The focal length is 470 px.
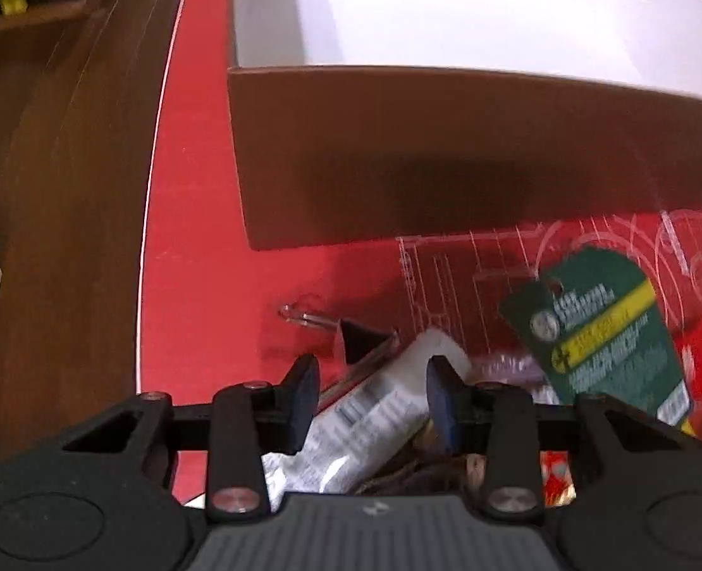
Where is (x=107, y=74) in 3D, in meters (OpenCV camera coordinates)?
(-0.663, -0.549, 1.052)

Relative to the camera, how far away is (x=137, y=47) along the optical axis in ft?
3.61

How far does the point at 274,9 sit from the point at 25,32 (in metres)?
1.41

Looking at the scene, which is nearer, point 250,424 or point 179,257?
point 250,424

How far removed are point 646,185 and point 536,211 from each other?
7.2 centimetres

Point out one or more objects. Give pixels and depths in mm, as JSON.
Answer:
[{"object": "black clip", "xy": [359, 338], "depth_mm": 215}, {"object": "white tube", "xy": [372, 411], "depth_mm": 186}, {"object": "open brown box", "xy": [448, 151], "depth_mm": 173}]

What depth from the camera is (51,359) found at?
0.79m

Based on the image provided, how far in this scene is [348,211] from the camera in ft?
0.68

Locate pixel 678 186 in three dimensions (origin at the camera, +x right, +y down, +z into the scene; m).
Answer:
(0.203, -0.058, 0.237)

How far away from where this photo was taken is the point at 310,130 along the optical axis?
0.15 meters

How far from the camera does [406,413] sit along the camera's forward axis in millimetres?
187

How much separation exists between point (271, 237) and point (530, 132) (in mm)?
125

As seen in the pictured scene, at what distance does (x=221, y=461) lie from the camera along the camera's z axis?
74mm

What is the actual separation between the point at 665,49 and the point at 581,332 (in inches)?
11.39

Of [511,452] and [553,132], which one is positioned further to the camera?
[553,132]

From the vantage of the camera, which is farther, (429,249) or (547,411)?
(429,249)

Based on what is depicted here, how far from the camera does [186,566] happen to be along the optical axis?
0.05 m

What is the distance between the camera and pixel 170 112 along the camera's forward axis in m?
0.26
